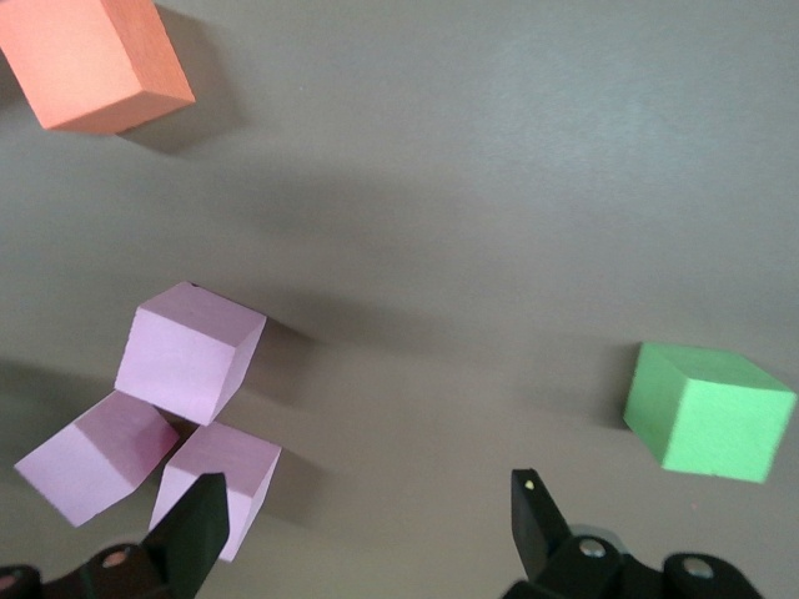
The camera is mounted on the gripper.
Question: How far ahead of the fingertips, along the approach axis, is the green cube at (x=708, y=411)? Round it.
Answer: The green cube at (x=708, y=411) lies ahead of the gripper tips, along the gripper axis, by 11 cm.

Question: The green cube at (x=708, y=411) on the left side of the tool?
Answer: no

